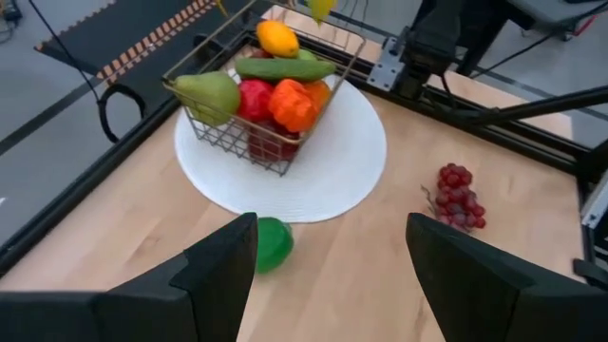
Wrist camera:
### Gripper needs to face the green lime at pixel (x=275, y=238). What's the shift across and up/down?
left 1.9 in / down 6.0 in

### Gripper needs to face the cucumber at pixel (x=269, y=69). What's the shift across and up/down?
left 2.8 in / up 1.7 in

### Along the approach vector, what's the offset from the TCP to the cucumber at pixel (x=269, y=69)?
16.7 in

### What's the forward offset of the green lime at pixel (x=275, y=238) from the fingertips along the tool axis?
9.3 in

